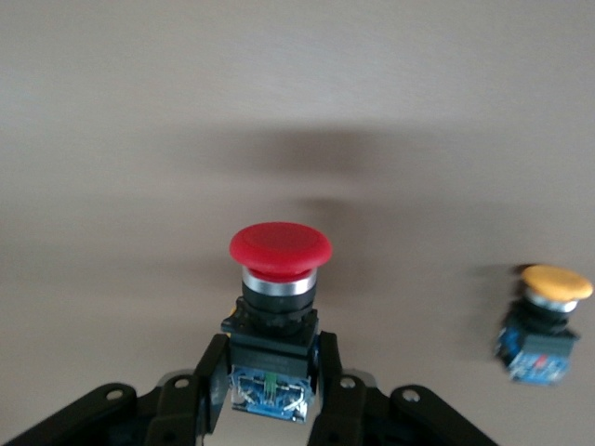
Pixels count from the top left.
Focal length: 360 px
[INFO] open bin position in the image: not in view
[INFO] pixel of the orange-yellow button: (548, 321)
